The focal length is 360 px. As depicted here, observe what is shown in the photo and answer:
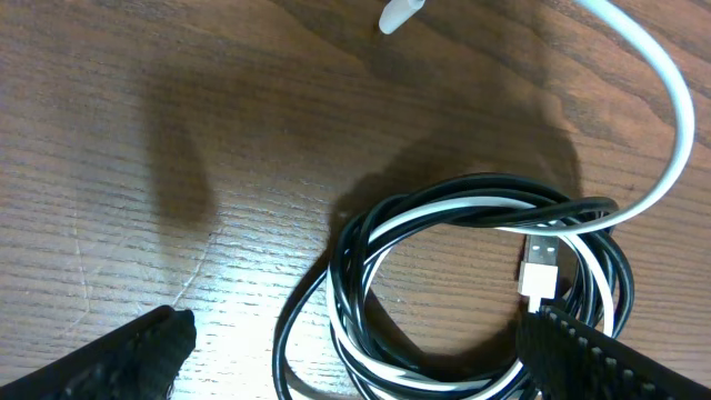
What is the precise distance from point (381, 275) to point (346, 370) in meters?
0.04

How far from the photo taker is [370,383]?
13.8cm

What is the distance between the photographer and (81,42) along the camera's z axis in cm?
10.3

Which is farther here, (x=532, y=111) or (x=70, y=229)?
(x=532, y=111)

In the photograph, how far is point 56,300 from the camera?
11.8cm

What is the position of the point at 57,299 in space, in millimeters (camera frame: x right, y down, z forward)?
(-99, 33, 118)

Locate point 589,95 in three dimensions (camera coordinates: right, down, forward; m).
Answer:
(0.092, -0.042, 0.143)

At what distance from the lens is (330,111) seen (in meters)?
0.12

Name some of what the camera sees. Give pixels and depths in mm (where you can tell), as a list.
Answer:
- black cable (346, 256)
- flat plug (542, 272): 146 mm
- white cable (682, 113)

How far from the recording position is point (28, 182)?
10.8 cm

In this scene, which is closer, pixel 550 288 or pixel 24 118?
pixel 24 118

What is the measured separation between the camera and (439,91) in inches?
5.09

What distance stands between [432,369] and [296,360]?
0.196 ft

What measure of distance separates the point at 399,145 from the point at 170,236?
0.09m

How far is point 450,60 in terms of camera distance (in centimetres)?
12.8

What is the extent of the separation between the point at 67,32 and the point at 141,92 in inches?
0.94

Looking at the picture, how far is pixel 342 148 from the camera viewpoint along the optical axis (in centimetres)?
12.7
